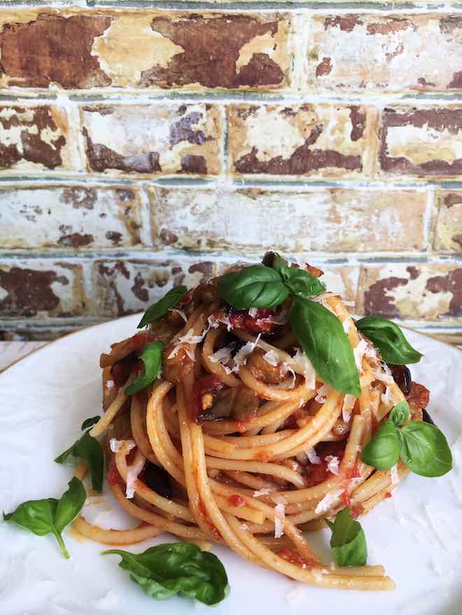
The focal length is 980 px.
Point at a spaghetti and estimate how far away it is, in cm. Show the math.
Position in the image: (243, 437)
Edge pixels: (103, 373), (381, 499)
Apparent size = sqrt((381 - 103)**2 + (499 - 373)**2) = 305 px
Physical size ~ 12.3 cm
Distance from the camera = focal length * physical size / apparent size = 980 * 12.3 / 305 = 39.5 cm
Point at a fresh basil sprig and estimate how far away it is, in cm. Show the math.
Position in the image: (177, 572)
Edge pixels: (101, 553), (227, 583)
Apparent size = sqrt((227 - 101)**2 + (583 - 553)**2) = 130 px
Physical size ~ 4.7 cm
Distance from the camera = focal length * physical size / apparent size = 980 * 4.7 / 130 = 35.4 cm
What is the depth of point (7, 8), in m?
0.482
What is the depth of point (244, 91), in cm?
49.8
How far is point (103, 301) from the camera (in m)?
0.564
